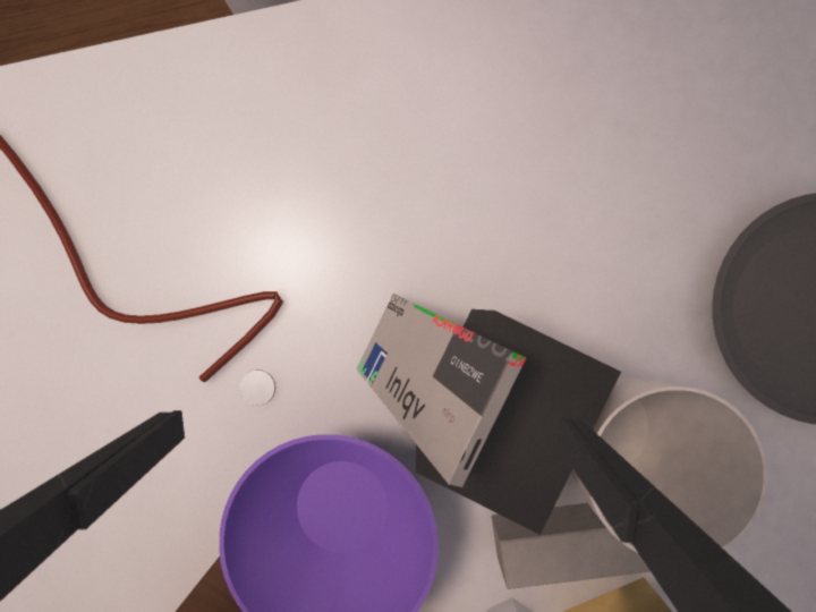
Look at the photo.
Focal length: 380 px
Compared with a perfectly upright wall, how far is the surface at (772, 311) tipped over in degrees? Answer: 90
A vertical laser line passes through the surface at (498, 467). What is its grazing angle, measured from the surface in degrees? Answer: 90
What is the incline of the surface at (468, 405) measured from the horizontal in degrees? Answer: 61
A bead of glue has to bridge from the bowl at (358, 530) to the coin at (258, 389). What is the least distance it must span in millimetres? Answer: 40
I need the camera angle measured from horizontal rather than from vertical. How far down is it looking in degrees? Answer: 88
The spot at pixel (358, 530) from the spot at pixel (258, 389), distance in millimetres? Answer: 111
